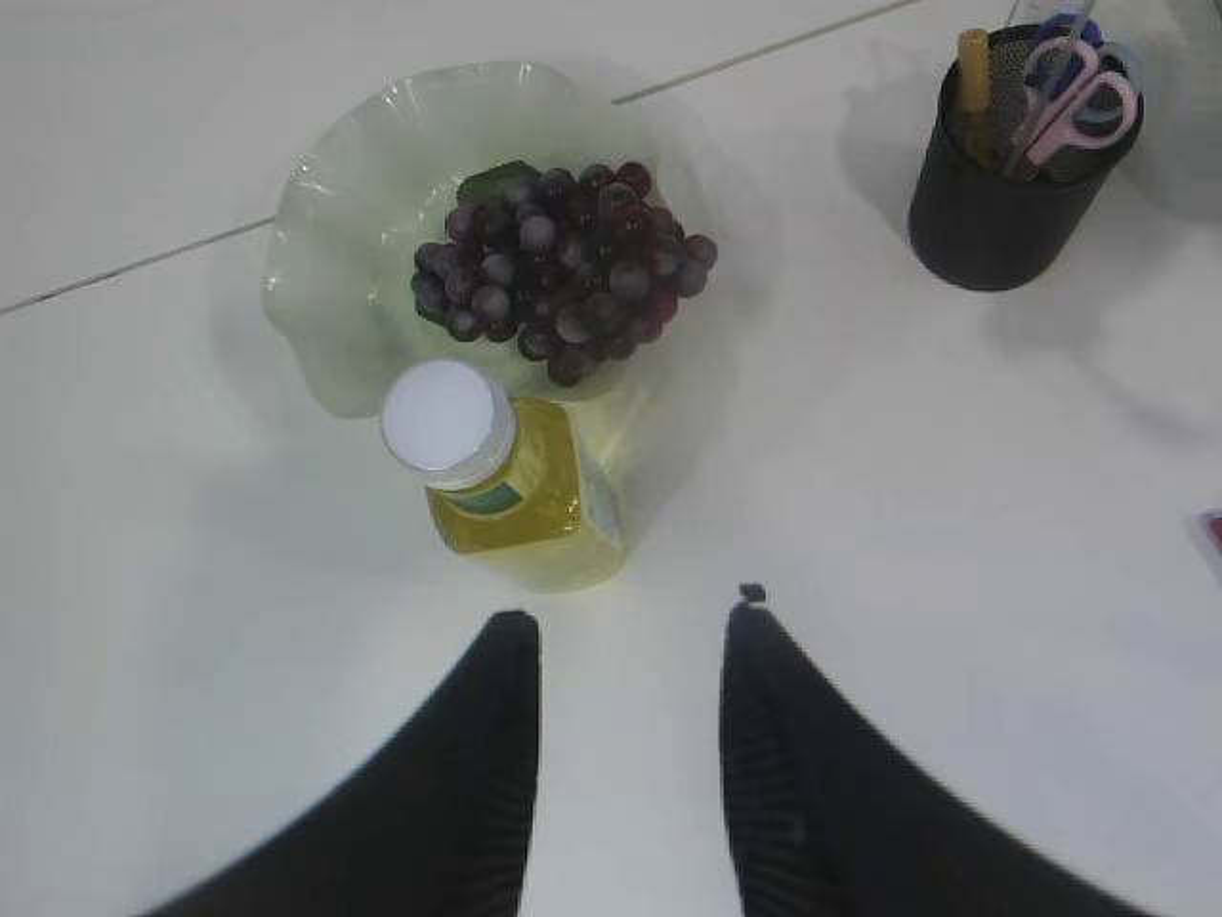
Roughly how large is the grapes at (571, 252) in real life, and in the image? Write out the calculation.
Actual span ~ 11.4 cm
Edges: (507, 343), (635, 162)
Span in the image = sqrt((635 - 507)**2 + (343 - 162)**2) = 222 px
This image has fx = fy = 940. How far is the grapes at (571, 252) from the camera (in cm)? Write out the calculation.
Distance from the camera = focal length * actual span / span in the image = 940 * 11.4 / 222 = 48.3 cm
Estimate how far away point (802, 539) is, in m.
0.468
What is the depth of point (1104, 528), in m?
0.446
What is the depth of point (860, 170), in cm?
52.7
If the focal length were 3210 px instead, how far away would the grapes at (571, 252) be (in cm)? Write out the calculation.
Distance from the camera = focal length * actual span / span in the image = 3210 * 11.4 / 222 = 164.8 cm
